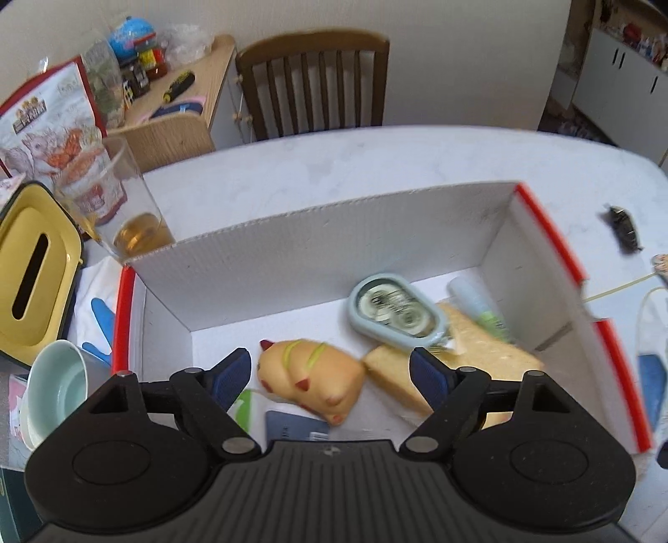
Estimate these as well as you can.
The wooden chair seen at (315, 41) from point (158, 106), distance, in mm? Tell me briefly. Looks like 515 mm.
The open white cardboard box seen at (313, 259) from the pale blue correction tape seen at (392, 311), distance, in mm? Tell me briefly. Looks like 67 mm.
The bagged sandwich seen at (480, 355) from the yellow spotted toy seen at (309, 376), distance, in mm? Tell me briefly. Looks like 111 mm.
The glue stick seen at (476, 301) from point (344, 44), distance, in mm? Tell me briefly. Looks like 857 mm.
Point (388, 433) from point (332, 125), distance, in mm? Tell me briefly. Looks like 1009 mm.
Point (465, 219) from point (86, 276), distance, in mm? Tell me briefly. Looks like 411 mm.
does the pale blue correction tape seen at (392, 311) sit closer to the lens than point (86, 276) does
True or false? True.
